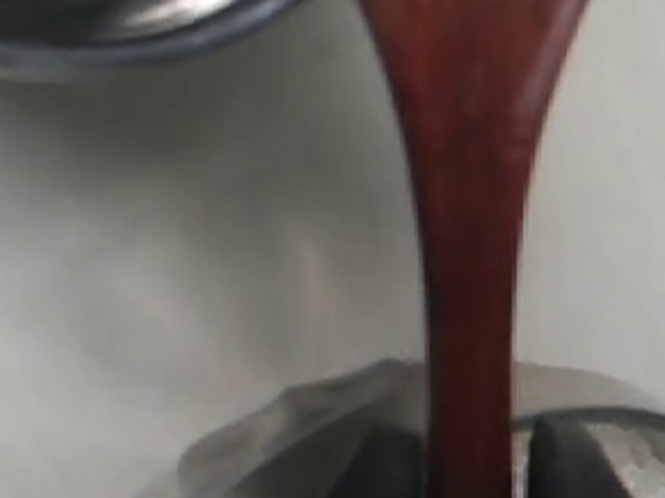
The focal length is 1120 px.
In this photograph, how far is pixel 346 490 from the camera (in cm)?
10.1

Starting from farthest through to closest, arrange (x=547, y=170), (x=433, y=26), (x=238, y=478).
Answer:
(x=547, y=170)
(x=238, y=478)
(x=433, y=26)

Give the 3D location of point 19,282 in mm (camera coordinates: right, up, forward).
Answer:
(-47, -5, 180)

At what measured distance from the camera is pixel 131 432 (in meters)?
0.195

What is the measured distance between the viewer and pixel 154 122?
0.595 ft

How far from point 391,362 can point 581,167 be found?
0.053 m

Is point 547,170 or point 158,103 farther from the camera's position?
point 547,170

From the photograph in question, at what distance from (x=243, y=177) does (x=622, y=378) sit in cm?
10.0

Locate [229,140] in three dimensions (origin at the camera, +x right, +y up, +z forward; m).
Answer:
(-0.017, 0.018, 0.187)

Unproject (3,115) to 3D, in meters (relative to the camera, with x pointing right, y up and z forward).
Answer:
(-0.047, 0.020, 0.172)

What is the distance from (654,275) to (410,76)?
0.159 m

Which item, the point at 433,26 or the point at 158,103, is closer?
the point at 433,26

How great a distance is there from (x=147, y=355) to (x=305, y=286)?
2.9 cm

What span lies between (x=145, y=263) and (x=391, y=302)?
4.7 centimetres

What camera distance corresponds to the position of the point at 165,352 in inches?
7.62

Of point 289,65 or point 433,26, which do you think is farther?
point 289,65

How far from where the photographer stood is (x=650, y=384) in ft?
0.797

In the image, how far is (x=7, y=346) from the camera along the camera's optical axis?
0.182m

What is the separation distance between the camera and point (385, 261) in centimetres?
20.6

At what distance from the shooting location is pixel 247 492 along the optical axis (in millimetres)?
145

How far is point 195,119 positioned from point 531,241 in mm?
72

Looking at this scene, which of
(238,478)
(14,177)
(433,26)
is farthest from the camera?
(14,177)

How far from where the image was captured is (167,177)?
0.185 metres
